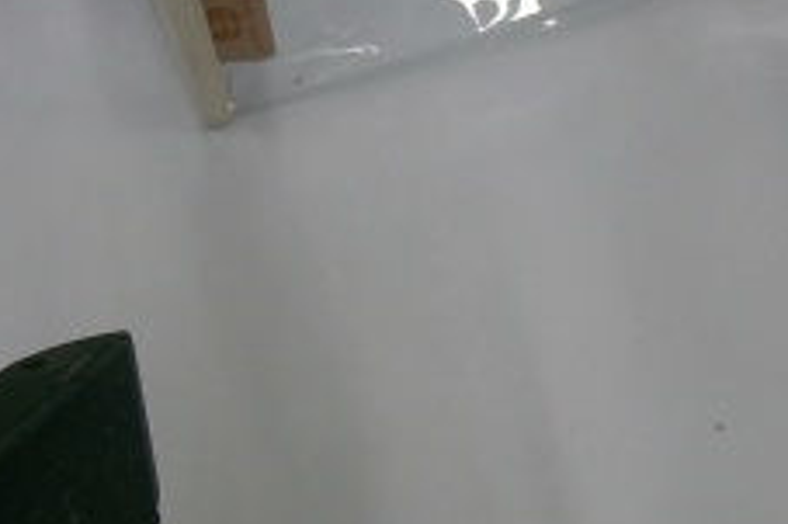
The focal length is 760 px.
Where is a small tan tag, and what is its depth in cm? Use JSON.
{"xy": [230, 15], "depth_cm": 21.1}
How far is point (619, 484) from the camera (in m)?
0.236
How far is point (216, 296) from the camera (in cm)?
24.8
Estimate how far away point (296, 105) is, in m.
0.256
